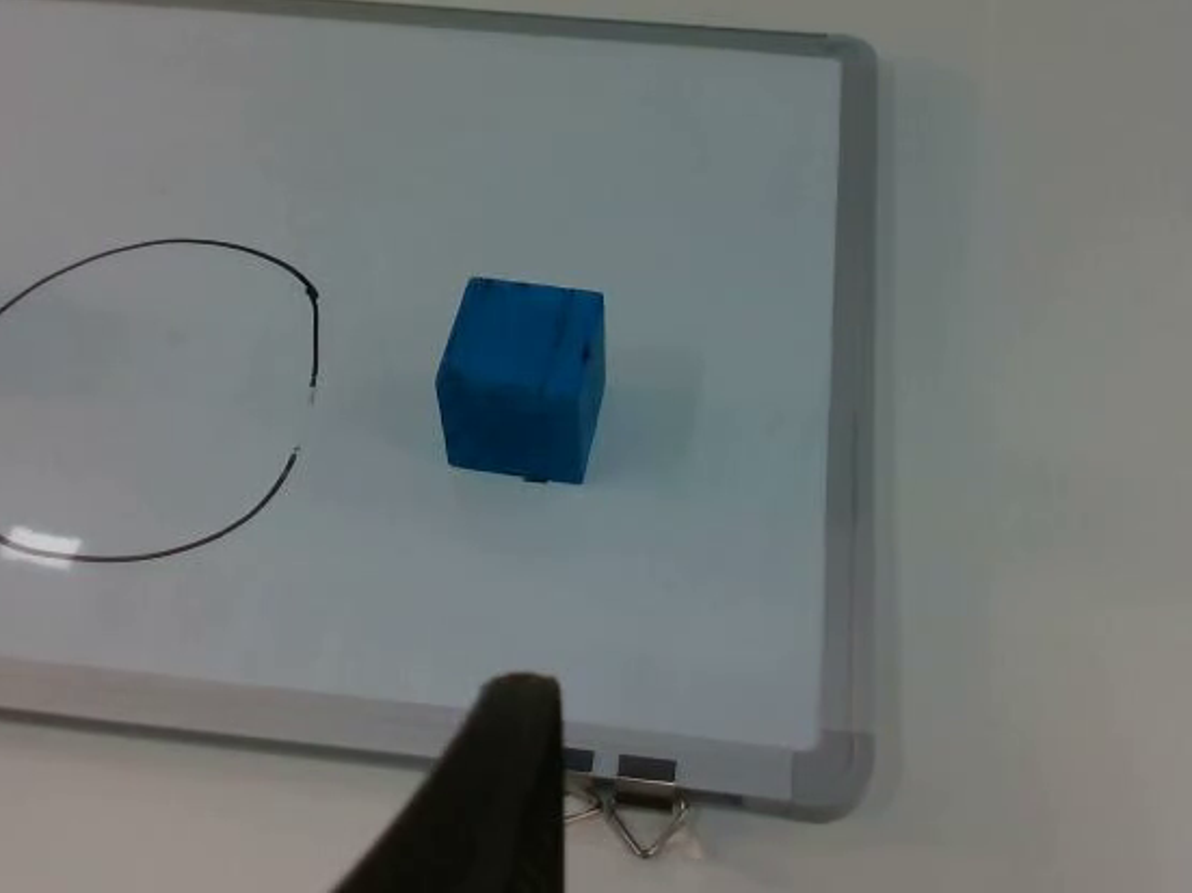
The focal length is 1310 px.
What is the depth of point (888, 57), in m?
0.639
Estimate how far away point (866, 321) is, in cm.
51.9
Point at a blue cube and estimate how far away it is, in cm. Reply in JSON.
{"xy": [522, 372], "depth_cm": 43.3}
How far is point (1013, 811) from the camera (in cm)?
39.5
